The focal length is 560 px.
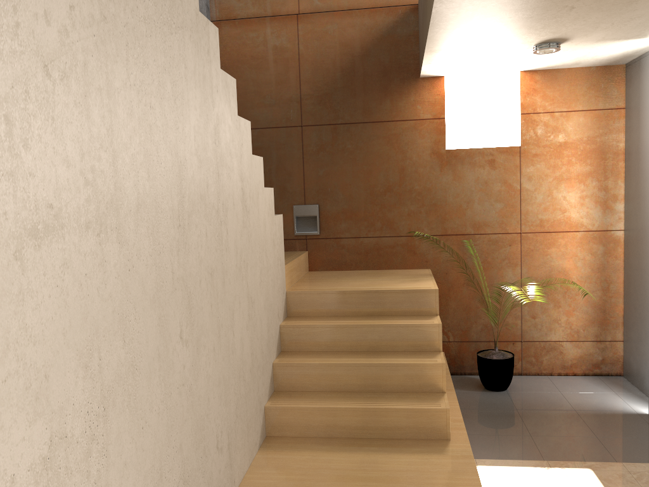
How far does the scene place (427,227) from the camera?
187 inches

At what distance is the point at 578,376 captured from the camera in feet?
15.4

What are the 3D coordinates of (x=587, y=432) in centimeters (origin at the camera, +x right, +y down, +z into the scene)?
(170, 122, 363)

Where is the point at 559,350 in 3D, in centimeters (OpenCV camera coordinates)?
(197, 90, 471)

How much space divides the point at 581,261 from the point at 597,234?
0.26 m

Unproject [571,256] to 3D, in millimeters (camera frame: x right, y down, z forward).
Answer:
(2037, 107, 4625)

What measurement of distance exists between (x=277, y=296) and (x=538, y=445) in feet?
6.13

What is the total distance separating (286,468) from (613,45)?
3450 millimetres

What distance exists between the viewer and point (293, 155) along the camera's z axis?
4852 millimetres

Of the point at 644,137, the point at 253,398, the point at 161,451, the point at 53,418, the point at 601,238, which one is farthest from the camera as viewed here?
the point at 601,238

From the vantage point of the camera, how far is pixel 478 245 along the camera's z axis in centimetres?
472

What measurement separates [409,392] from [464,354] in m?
1.60

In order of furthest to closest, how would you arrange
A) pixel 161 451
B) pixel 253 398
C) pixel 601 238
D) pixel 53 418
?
pixel 601 238 → pixel 253 398 → pixel 161 451 → pixel 53 418

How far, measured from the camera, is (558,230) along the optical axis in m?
4.62

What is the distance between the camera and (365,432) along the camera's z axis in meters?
3.18

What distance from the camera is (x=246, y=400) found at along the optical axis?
2875 mm

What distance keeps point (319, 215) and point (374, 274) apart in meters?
0.74

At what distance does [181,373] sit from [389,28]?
3.60 m

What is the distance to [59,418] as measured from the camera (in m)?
1.32

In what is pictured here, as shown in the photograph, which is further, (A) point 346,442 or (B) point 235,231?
(A) point 346,442

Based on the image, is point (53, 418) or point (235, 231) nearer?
point (53, 418)

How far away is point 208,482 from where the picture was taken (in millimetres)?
2291

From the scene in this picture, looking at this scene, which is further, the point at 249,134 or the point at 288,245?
the point at 288,245
